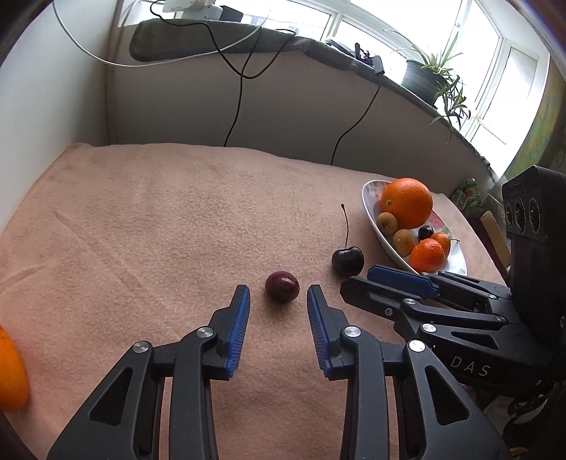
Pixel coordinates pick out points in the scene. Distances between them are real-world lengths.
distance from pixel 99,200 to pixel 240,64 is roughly 31.0 cm
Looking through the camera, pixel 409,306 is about 9.0 cm away.
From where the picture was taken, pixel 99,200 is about 15.6 cm away.
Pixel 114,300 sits 11.0 cm from the camera.
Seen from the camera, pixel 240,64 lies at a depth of 28.6 cm.
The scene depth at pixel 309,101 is 36.0 cm.
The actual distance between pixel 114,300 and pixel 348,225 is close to 23.1 cm.
